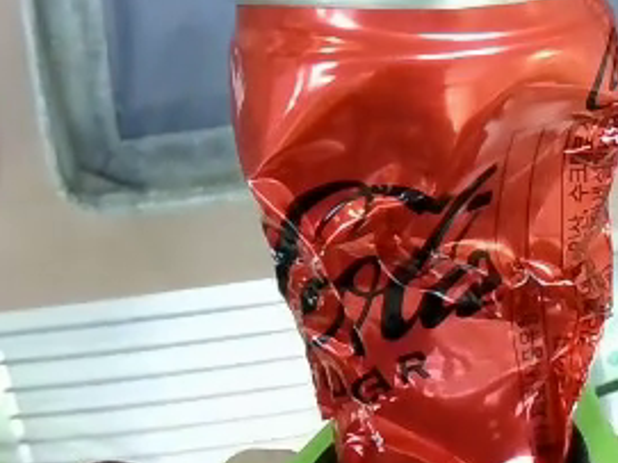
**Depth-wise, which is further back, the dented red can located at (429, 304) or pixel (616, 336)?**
In terms of distance to the camera, between the dented red can located at (429, 304) and pixel (616, 336) the larger belongs to pixel (616, 336).

